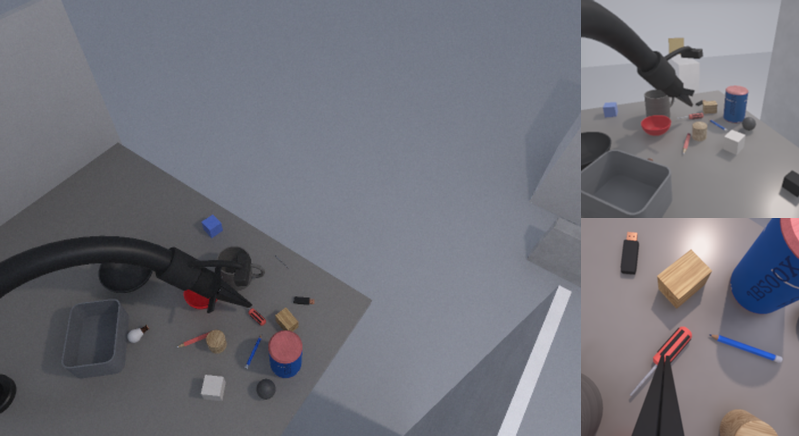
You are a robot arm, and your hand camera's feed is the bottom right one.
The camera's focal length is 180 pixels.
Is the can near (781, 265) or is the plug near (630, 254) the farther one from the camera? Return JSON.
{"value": "plug"}

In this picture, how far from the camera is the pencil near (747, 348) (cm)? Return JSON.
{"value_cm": 21.4}

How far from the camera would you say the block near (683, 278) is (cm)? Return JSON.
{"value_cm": 19.0}

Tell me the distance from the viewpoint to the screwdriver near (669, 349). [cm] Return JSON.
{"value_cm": 19.1}

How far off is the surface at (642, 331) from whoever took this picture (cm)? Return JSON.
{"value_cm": 20.9}

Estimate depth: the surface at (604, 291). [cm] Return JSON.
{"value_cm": 21.2}

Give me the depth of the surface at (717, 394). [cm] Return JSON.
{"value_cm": 20.7}

